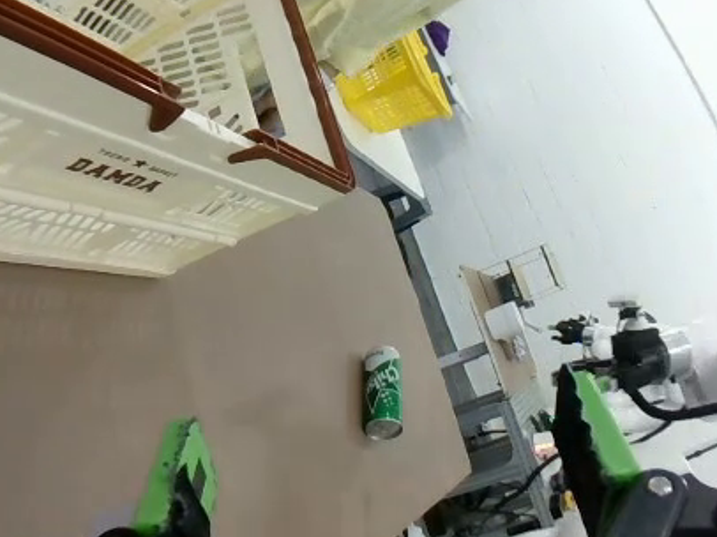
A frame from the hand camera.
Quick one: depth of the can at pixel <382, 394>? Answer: 860 millimetres
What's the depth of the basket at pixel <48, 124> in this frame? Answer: 272 millimetres
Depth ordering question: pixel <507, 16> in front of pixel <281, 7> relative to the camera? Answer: no
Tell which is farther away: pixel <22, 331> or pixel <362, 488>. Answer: pixel <362, 488>
